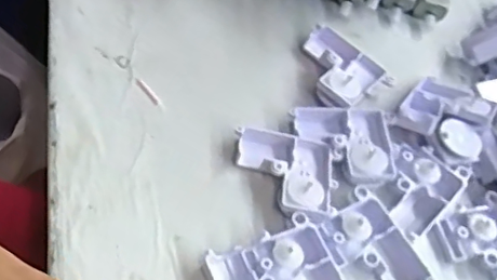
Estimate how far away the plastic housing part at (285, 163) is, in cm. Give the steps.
Opposite edges: (235, 163), (331, 163)
Physical span: about 4.6 cm
Span in pixels = 331 - 235 = 96 px
Focal length: about 610 px
Depth = focal length * physical span / span in pixels = 610 * 4.6 / 96 = 29.2 cm
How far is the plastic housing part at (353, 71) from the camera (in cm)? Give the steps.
Opposite edges: (313, 29), (391, 87)
Physical span: about 5.2 cm
Span in pixels = sqrt((391 - 313)^2 + (87 - 29)^2) = 97 px
Depth = focal length * physical span / span in pixels = 610 * 5.2 / 97 = 32.7 cm
